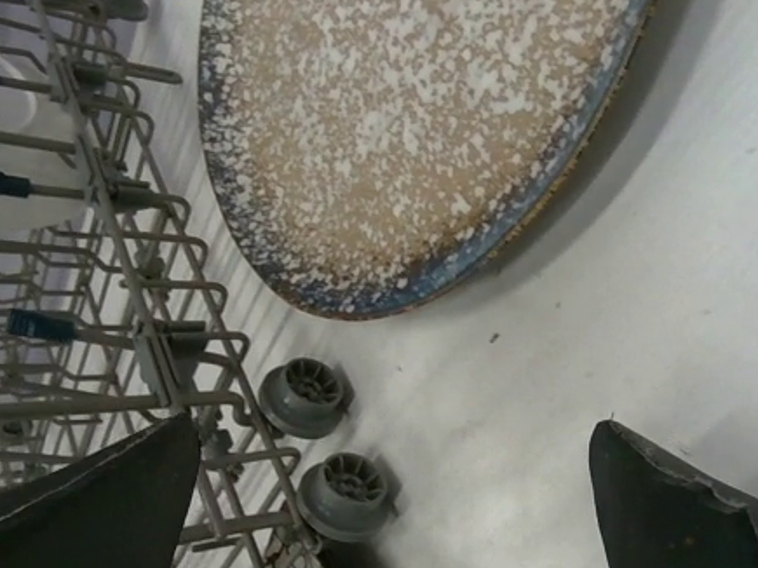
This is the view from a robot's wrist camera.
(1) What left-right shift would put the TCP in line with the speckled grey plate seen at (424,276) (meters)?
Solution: From here, 0.006 m to the right.
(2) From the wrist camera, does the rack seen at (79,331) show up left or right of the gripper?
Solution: It's left for the rack.
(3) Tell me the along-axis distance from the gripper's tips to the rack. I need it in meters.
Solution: 0.085 m from the fingertips.
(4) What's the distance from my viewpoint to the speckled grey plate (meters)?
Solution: Approximately 0.227 m.
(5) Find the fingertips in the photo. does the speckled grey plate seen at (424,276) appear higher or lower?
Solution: The speckled grey plate seen at (424,276) is higher in the photo.
